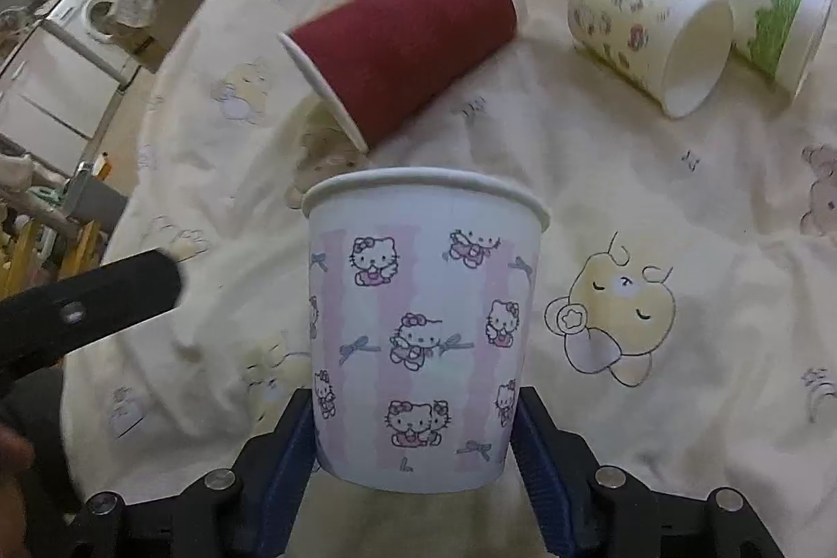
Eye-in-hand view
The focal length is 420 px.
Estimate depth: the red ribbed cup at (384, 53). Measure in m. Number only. 0.185
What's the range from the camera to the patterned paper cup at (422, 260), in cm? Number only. 8.3
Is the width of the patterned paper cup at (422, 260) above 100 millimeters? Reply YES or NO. NO.
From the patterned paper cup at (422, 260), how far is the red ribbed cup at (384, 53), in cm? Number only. 15.1
